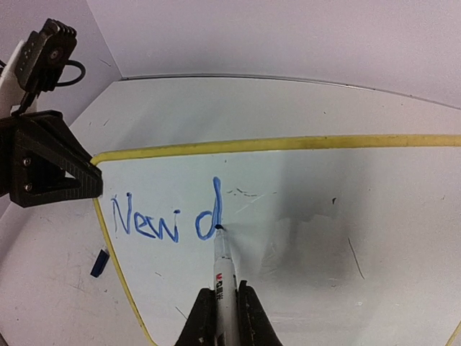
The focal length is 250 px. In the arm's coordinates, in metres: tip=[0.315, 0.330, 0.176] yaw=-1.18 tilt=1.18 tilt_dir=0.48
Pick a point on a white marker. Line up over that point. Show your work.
White marker: at (222, 267)
Spot straight below the gripper: (263, 331)
Offset right in the image ≈ -0.005 m
Offset up in the image ≈ 0.016 m
Image right, in the arm's axes = (cos(yaw), sin(yaw)) = (cos(-1.18), sin(-1.18)) = (0.381, -0.925)
Image up, in the arm's axes = (-sin(yaw), cos(yaw)) = (0.925, 0.381)
Move = offset right * image right + offset up * image up = -0.005 * (0.381, -0.925) + 0.016 * (0.925, 0.381) = (0.013, 0.011) m
Target = tip + move = (0.315, 0.330) + (0.013, 0.011) = (0.328, 0.341) m
Length of the move = sqrt(0.013^2 + 0.011^2) = 0.017 m
Lined up before moving (within 0.02 m)? 0.017 < 0.02, so yes
